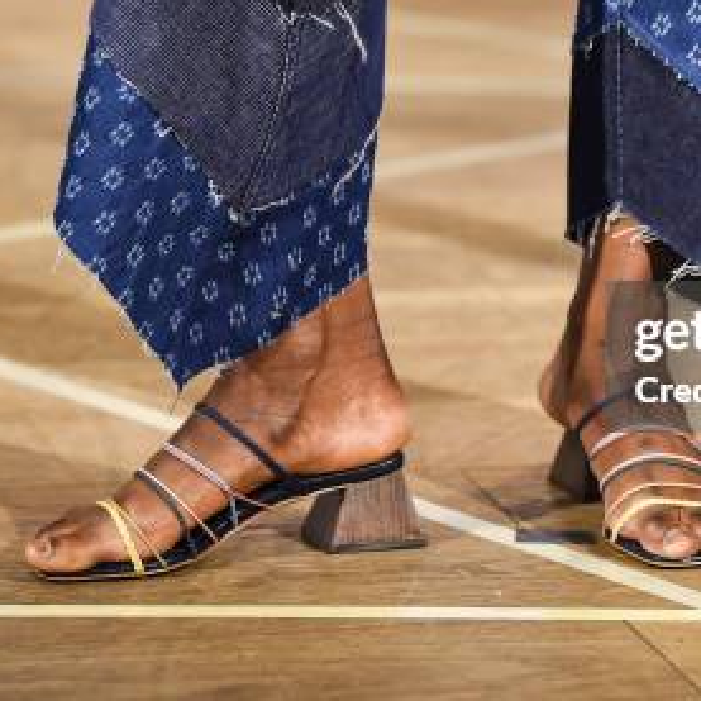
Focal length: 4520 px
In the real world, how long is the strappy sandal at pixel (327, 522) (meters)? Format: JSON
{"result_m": 0.24}
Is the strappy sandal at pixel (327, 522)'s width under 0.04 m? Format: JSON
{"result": false}
